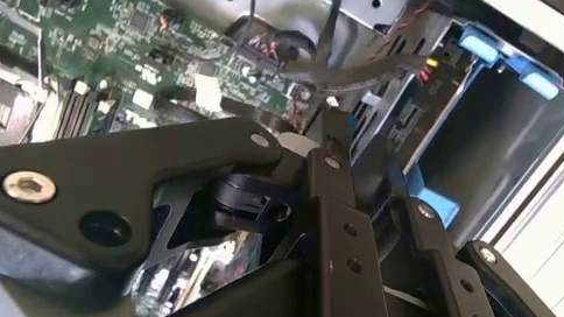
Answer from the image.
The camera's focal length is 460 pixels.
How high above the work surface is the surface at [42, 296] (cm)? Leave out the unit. 29.7
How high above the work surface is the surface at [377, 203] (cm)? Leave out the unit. 23.5
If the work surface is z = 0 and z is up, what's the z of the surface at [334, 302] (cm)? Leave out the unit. 29.3
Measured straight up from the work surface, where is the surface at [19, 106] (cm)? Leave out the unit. 0.0
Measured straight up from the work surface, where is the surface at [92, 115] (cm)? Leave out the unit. 2.6
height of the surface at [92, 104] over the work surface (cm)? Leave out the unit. 2.2
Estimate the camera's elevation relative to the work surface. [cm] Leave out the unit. 35.1
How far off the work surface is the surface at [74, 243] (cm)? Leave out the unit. 29.6
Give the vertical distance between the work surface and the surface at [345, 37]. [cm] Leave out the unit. 0.0
